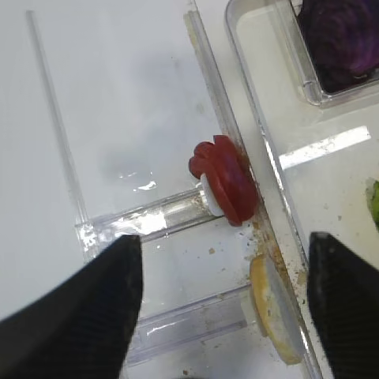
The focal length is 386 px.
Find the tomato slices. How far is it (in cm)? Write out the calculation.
Location: (226, 180)
Opposite edges: (201, 142), (251, 216)
Size in pixels = √((251 − 201)² + (216 − 142)²) = 89 px
Real size ≈ 8.0 cm
Distance from the camera = focal length × real size ÷ size in pixels = 386 × 8.0 ÷ 89 = 34.7 cm
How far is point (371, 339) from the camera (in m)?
0.076
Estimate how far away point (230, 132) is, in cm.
39.0
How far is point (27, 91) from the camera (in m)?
0.412
